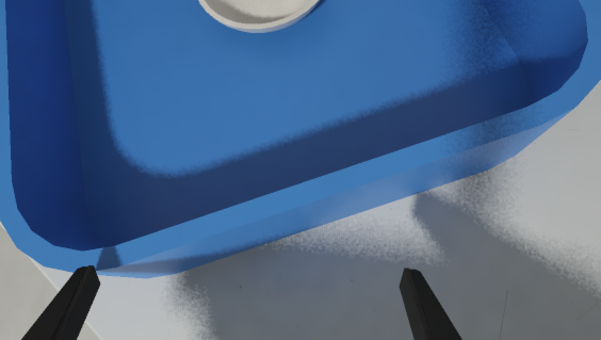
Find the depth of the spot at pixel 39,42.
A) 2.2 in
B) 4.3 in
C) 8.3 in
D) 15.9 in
C
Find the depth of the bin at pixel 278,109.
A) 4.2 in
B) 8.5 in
B
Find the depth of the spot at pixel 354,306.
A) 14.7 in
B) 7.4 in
B
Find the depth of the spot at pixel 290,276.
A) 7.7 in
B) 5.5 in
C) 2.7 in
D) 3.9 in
A
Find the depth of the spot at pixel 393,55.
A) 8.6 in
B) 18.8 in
A
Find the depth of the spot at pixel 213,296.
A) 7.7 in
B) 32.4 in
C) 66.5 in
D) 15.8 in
A
